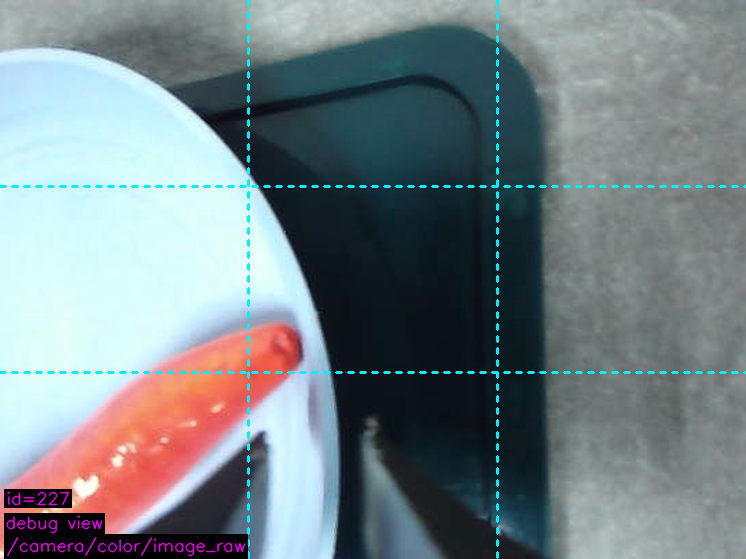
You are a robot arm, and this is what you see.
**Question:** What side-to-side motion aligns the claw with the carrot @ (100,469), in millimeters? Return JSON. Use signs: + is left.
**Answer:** {"left_mm": 51}

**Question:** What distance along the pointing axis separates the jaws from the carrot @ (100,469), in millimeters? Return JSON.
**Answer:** {"estimate_mm": 19}

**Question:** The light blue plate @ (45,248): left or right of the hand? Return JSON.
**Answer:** {"estimate": "left"}

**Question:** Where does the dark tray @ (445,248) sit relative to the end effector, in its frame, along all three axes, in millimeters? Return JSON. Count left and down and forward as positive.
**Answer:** {"left_mm": -28, "down_mm": -38, "forward_mm": 34}

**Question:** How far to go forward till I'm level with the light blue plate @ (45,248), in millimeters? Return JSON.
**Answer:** {"estimate_mm": 77}

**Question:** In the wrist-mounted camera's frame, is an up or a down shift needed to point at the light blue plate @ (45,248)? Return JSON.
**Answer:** {"estimate": "up"}

